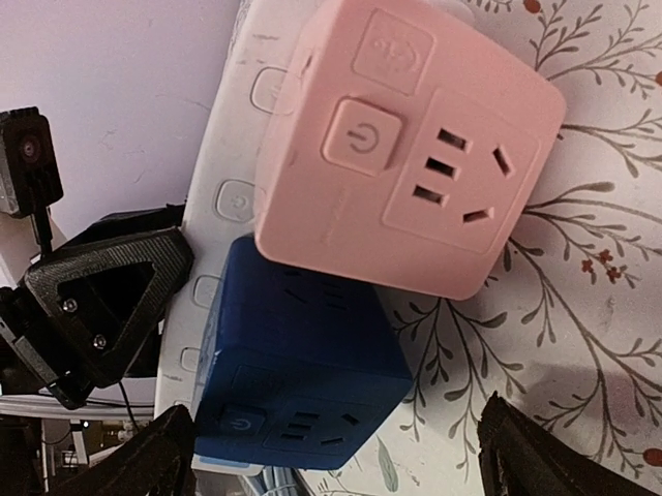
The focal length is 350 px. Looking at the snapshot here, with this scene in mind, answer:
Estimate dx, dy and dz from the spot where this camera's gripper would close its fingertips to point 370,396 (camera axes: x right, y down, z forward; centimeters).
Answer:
(1.0, -0.9, 0.3)

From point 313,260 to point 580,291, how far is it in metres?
0.076

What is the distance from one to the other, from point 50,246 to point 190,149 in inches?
22.16

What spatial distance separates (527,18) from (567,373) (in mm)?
122

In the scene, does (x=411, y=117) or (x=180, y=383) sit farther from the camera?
(x=180, y=383)

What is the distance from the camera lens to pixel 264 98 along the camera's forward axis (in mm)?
108

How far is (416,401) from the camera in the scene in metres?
0.136

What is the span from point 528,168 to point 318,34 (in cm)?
5.4

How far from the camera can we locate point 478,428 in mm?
95

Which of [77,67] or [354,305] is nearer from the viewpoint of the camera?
[354,305]

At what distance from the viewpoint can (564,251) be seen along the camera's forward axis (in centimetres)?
8.9

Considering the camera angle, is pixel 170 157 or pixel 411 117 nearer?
pixel 411 117

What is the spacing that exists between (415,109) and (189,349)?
0.462 ft

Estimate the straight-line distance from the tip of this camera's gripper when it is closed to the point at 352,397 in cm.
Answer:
1.0

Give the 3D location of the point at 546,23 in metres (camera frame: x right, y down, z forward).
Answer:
(0.074, -0.078, 0.090)

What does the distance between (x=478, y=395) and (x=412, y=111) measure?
99mm

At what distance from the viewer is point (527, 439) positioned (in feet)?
0.215

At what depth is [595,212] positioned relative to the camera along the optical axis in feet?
0.265

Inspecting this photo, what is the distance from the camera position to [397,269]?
7.9cm

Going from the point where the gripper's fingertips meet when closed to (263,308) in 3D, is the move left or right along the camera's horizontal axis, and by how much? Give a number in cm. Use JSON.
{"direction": "left", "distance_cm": 2.1}

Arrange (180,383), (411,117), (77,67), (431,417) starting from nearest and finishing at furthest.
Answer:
(411,117), (431,417), (180,383), (77,67)

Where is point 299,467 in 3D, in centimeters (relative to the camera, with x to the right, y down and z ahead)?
(-1.3, 8.2, 11.3)

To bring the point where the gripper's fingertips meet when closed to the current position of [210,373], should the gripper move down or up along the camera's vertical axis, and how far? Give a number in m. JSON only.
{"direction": "up", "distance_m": 0.019}

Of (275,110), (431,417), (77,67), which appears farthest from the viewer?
(77,67)

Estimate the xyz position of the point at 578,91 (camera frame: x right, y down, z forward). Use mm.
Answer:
(76, -48, 84)

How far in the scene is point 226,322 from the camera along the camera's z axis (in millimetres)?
88

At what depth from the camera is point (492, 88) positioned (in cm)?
6.2
